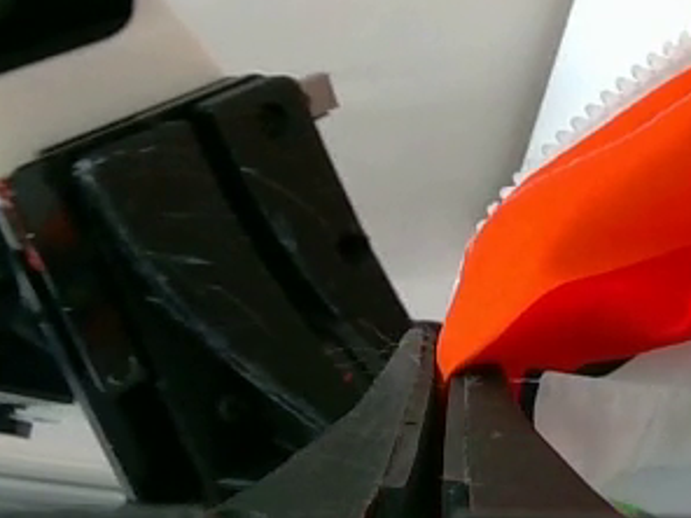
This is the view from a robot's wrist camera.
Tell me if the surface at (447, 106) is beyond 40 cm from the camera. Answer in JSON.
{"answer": true}
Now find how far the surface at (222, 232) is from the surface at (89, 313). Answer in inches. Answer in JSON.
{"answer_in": 1.3}
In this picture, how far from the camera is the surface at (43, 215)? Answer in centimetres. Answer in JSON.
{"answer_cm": 19.3}
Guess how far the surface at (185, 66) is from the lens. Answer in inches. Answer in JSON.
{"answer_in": 8.5}
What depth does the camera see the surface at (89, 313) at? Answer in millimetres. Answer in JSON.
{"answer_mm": 198}
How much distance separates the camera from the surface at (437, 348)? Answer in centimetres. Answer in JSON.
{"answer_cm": 13.4}
